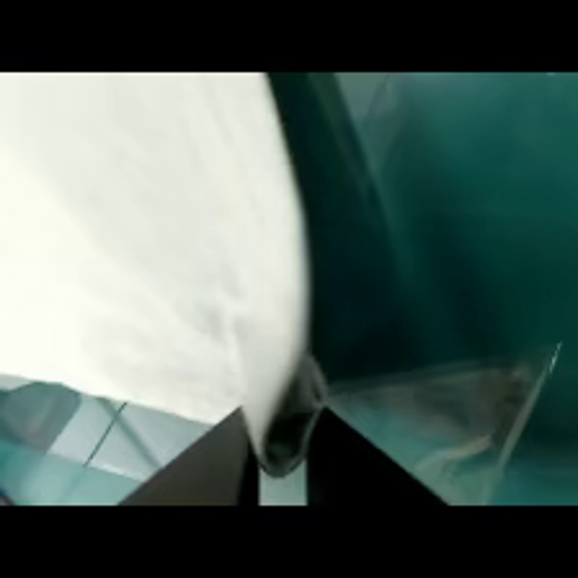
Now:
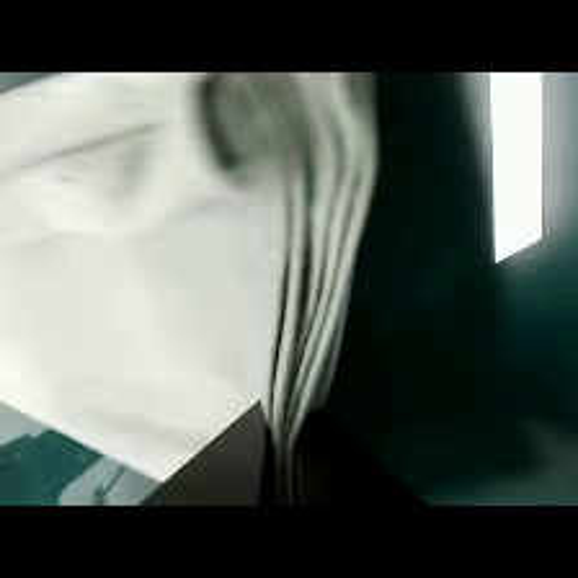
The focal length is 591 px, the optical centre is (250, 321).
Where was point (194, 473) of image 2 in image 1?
on the gripper
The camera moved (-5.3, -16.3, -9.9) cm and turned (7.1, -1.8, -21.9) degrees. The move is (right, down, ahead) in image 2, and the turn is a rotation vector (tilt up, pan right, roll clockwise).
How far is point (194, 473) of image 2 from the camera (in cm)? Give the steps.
Match in image 1: it moves with the camera, so can't triangulate
Depth ≈ 11.9 cm
